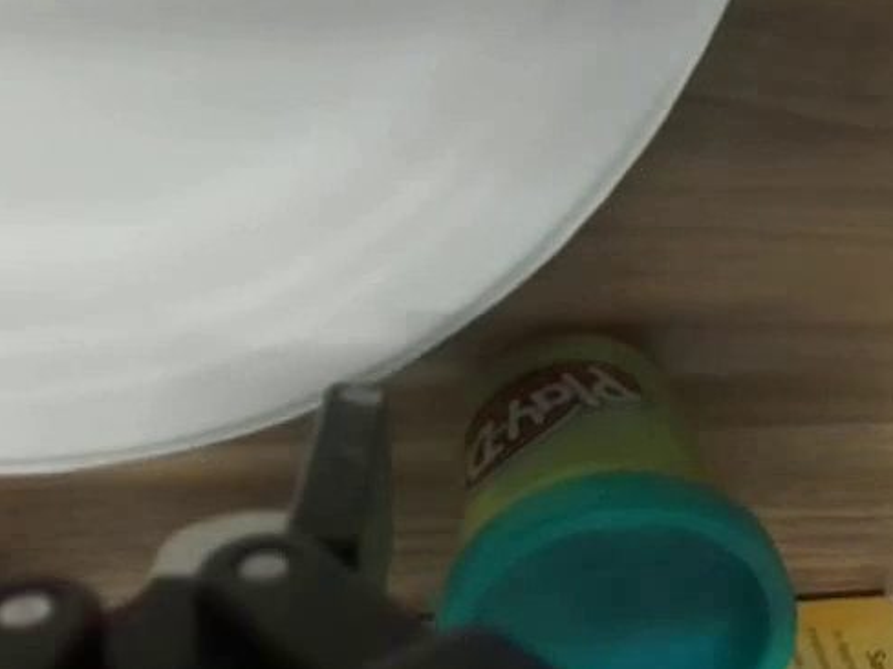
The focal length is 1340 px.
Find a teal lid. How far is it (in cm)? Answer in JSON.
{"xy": [619, 573], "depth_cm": 18.2}
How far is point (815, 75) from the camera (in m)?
0.209
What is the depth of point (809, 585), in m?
0.258
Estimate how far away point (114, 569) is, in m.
0.243
